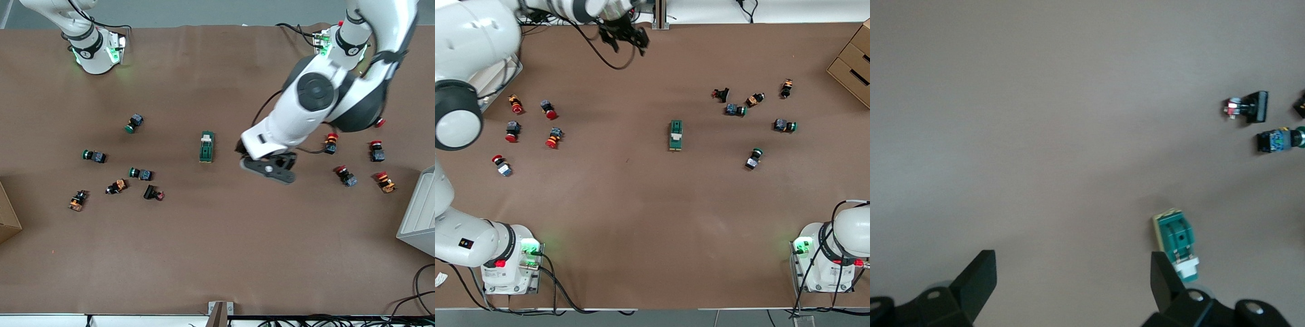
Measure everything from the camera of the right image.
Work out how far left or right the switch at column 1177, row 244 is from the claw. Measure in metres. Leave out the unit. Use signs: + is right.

+0.147

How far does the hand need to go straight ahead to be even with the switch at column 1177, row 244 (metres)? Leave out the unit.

0.240

